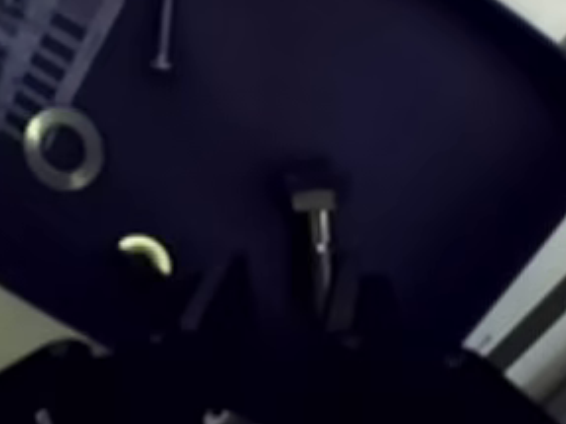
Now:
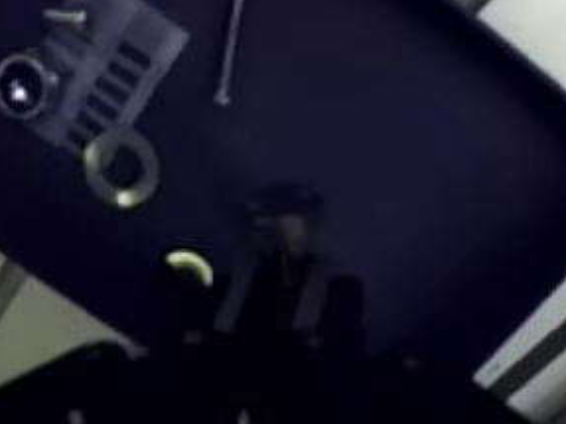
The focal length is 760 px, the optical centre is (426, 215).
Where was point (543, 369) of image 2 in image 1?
[538, 339]
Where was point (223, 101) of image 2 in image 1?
[164, 67]
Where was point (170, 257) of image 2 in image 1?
[123, 243]
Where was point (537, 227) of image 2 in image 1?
[517, 183]
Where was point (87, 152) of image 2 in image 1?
[27, 135]
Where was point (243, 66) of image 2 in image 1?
[183, 27]
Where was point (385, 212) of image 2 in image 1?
[349, 176]
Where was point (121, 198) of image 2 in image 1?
[67, 181]
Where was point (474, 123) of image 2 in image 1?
[439, 71]
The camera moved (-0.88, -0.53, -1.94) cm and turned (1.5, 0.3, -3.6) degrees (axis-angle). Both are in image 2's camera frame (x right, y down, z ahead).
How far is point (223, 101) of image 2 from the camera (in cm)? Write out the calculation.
Match in image 1: (164, 67)
Lens distortion: too large to triangulate
Depth by eye ≈ 19.4 cm
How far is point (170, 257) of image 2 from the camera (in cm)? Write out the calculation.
Match in image 1: (123, 243)
Lens distortion: too large to triangulate
Depth by eye ≈ 21.7 cm
